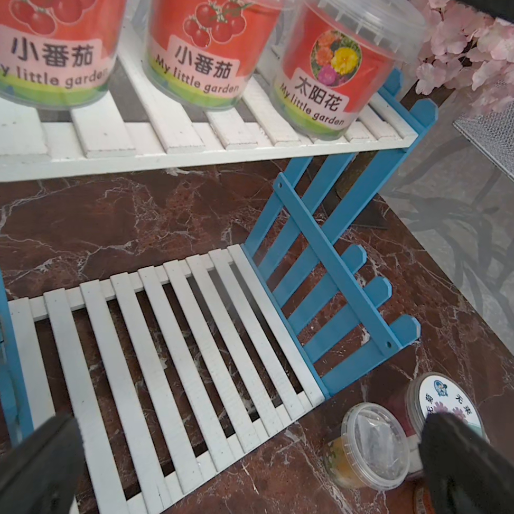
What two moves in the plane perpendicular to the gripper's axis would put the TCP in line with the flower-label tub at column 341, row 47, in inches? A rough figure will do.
The gripper should go 2in right and 3in up.
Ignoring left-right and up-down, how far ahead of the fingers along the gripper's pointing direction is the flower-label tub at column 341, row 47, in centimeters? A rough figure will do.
About 13cm, forward only.
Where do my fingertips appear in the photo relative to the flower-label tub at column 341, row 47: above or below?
In the photo, the fingertips are below the flower-label tub at column 341, row 47.
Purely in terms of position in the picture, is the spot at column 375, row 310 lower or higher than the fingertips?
The spot at column 375, row 310 is higher in the picture.
